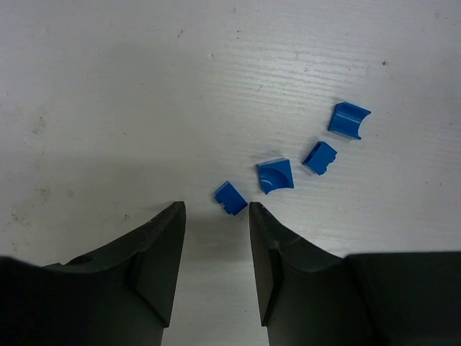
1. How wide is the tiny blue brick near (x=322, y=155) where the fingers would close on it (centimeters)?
1.6 centimeters
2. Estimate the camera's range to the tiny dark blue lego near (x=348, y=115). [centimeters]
14.9 centimeters
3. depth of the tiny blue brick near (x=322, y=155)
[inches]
5.9 inches
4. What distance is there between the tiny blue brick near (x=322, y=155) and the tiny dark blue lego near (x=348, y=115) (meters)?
0.025 meters
